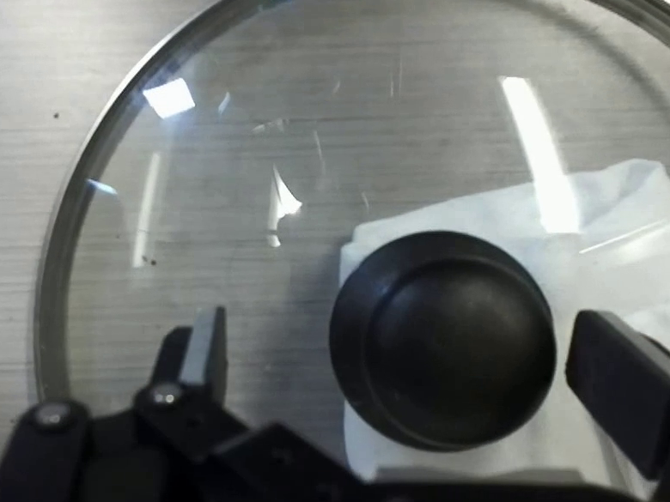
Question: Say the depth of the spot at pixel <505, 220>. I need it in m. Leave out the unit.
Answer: 0.217

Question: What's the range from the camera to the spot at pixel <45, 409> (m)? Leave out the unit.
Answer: 0.104

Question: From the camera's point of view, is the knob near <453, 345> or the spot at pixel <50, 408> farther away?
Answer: knob near <453, 345>

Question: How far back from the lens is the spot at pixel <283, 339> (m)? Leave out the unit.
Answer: 0.216

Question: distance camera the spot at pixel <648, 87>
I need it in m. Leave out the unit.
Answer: 0.227

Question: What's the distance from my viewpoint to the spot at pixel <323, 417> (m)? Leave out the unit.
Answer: 0.217

